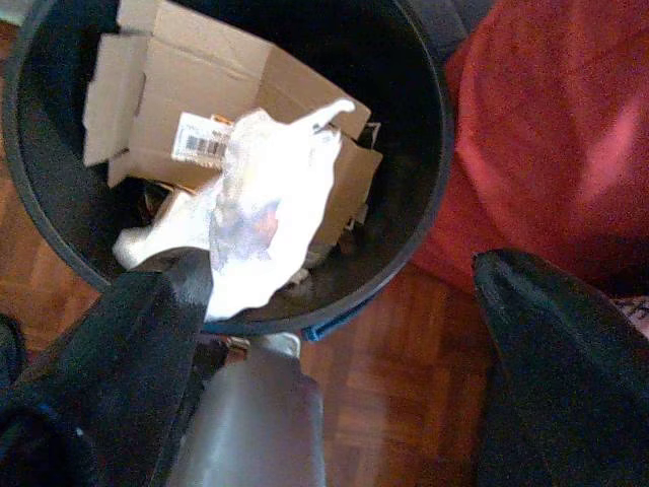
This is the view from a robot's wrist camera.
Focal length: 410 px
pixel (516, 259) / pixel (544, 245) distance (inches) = 11.0
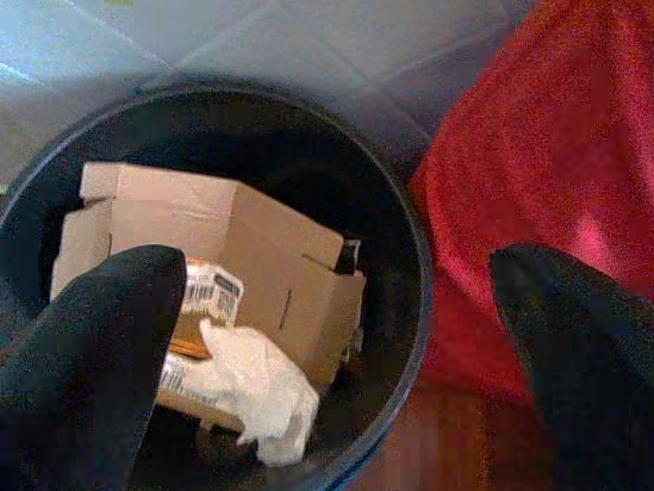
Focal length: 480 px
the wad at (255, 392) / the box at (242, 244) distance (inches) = 4.7
